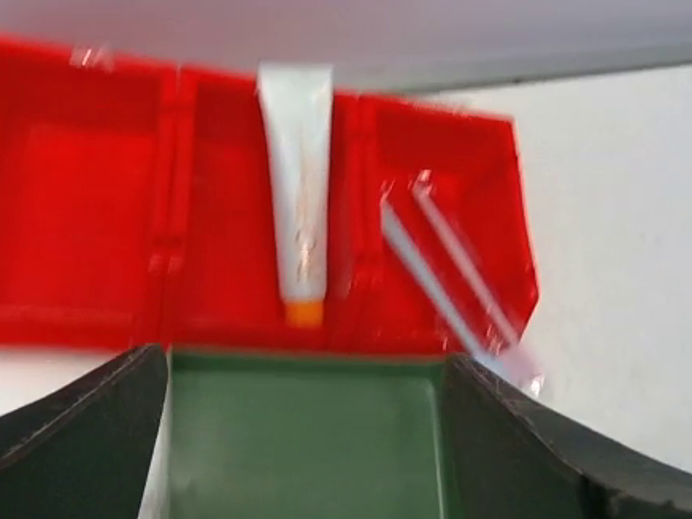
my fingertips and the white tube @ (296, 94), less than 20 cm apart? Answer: No
